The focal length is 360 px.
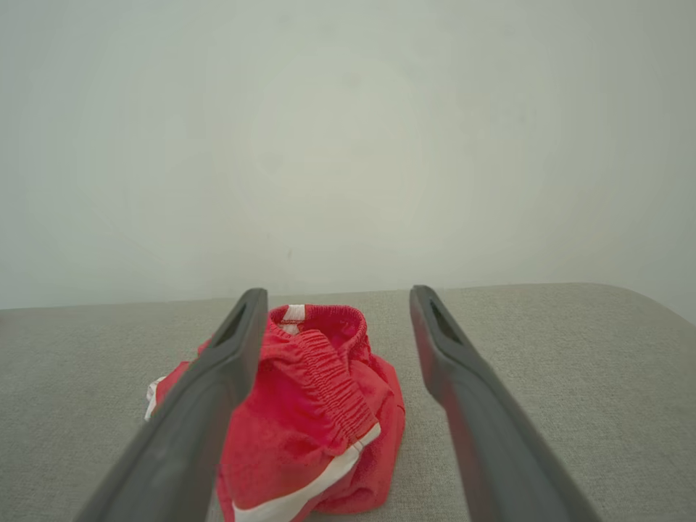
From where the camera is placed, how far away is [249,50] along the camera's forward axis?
1.819 ft

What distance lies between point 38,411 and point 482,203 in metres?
0.628

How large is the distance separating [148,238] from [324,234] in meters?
0.325

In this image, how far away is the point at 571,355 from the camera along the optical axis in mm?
316

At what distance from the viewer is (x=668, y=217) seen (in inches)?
23.37

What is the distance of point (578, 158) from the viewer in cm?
57.6

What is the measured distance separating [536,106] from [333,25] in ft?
1.082

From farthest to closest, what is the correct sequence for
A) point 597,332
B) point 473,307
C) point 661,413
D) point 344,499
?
1. point 473,307
2. point 597,332
3. point 661,413
4. point 344,499

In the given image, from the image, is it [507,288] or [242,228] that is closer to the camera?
[507,288]

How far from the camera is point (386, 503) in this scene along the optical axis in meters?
0.202

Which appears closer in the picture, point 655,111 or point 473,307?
point 473,307

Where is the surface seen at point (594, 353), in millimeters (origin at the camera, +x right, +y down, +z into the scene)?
(230, 86, 319)

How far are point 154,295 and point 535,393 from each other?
67.5 centimetres

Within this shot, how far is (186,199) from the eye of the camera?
63.0 centimetres

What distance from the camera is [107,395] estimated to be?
303 millimetres

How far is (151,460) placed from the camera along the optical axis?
0.058 metres

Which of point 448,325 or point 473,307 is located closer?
point 448,325

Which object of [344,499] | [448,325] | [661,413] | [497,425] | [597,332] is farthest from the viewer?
[597,332]

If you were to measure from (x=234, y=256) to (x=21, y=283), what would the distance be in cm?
45.6

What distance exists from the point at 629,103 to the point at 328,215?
502 mm

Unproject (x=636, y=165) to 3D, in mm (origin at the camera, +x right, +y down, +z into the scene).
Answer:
(471, -156, 574)

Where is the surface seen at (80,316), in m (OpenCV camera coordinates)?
(-0.358, 0.074, 0.468)

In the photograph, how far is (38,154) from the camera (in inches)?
24.36
